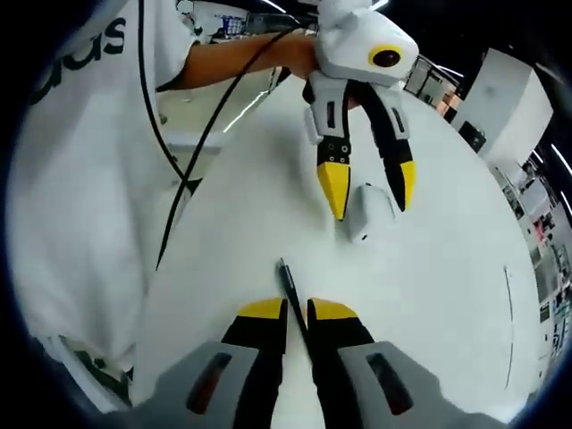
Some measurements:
1. Which one's nearer, the spot at pixel (x=349, y=289) or the spot at pixel (x=431, y=218)?
the spot at pixel (x=349, y=289)
2. Which one's nearer, the spot at pixel (x=387, y=284) or the spot at pixel (x=231, y=172)?
the spot at pixel (x=387, y=284)
3. Which one's nearer, the spot at pixel (x=338, y=59) or the spot at pixel (x=412, y=183)?
the spot at pixel (x=338, y=59)
4. The spot at pixel (x=225, y=258) — depth?
around 0.138 meters
